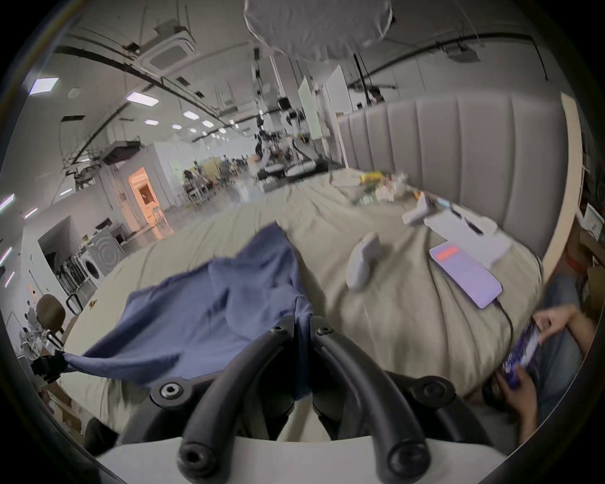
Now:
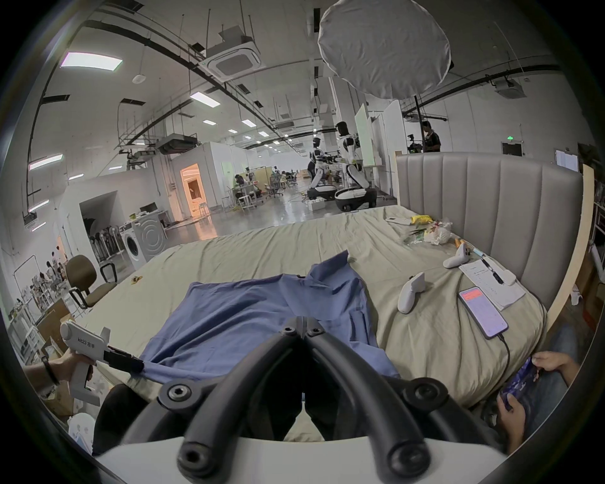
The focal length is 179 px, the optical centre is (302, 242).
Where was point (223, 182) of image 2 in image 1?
[173, 181]
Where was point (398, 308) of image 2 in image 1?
[347, 284]
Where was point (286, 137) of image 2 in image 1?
[232, 123]
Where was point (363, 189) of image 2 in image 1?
[312, 161]
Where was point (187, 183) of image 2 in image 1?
[138, 190]
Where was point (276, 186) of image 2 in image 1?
[226, 175]
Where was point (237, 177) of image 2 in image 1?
[186, 172]
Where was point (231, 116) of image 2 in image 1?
[172, 111]
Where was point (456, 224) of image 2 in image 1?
[412, 176]
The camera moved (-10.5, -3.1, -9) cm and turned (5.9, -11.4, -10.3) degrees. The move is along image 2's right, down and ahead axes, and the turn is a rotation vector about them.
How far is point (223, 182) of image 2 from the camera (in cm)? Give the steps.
Match in image 1: (173, 181)
Lens distortion: too large to triangulate
Depth by eye ≈ 697.6 cm
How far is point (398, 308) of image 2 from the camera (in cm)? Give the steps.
Match in image 1: (347, 284)
Lens distortion: too large to triangulate
Depth by eye ≈ 36.6 cm
